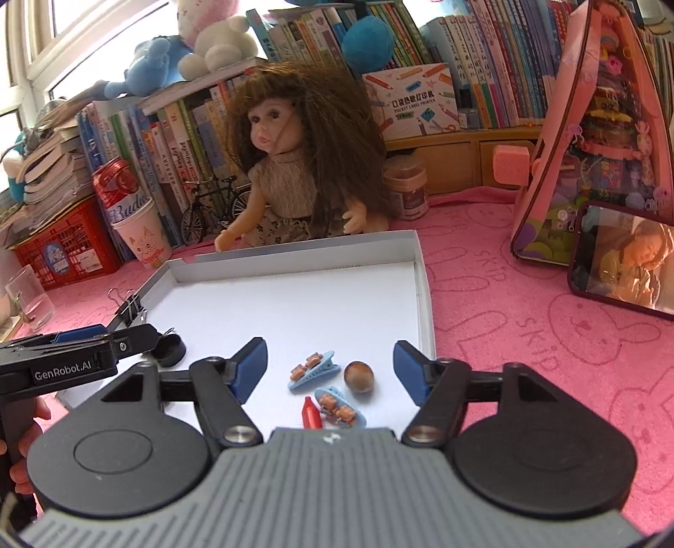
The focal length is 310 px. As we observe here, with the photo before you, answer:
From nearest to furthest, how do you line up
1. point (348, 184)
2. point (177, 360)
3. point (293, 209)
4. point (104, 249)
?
point (177, 360)
point (348, 184)
point (293, 209)
point (104, 249)

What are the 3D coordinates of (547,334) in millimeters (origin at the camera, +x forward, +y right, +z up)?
(189, 158, -49)

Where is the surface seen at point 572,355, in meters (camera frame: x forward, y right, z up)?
(0.166, 0.167, -0.061)

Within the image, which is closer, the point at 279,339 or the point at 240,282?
the point at 279,339

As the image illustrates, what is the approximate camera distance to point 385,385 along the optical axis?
0.194 m

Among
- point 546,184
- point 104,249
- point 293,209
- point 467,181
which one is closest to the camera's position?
point 546,184

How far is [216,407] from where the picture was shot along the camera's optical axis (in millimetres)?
66

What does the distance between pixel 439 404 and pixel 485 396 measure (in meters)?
0.021

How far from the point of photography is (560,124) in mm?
181

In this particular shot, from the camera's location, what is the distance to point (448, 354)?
0.671ft

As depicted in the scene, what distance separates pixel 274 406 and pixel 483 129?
42.1 cm

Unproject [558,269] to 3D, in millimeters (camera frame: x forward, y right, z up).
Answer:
(241, 212, 0)

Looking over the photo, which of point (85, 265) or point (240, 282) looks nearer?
point (240, 282)

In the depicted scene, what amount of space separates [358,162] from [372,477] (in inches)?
12.23

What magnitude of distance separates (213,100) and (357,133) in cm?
26.1

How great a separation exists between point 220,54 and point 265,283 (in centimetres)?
34.9

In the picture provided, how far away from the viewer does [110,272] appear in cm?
48.4

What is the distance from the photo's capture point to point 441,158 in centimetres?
38.8

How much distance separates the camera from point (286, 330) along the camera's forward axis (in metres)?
0.260

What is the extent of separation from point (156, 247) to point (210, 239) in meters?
0.090

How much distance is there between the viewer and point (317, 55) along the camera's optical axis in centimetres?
38.6

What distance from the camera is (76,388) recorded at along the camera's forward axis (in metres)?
0.205
